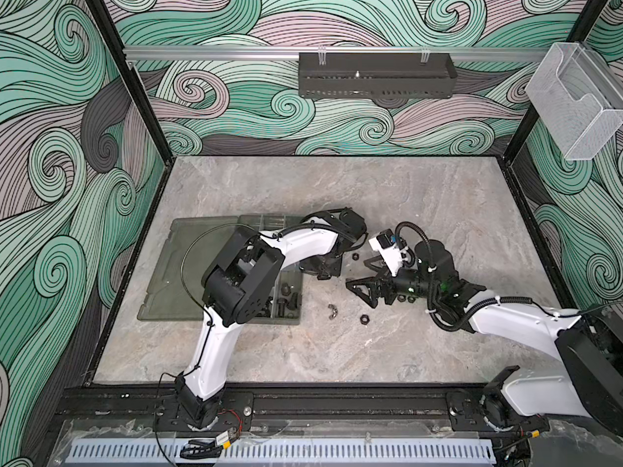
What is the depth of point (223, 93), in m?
1.091
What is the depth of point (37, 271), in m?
0.714
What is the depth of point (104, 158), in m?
0.929
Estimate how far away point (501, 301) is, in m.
0.576
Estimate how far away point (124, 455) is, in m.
0.707
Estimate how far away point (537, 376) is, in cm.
58.6
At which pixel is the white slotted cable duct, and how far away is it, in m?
(233, 451), 0.710 m
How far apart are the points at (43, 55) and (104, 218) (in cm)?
40.1
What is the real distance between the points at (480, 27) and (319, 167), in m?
0.615
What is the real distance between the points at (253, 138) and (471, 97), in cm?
72.1
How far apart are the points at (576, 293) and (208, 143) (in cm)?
119.2
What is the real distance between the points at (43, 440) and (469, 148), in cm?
136.8
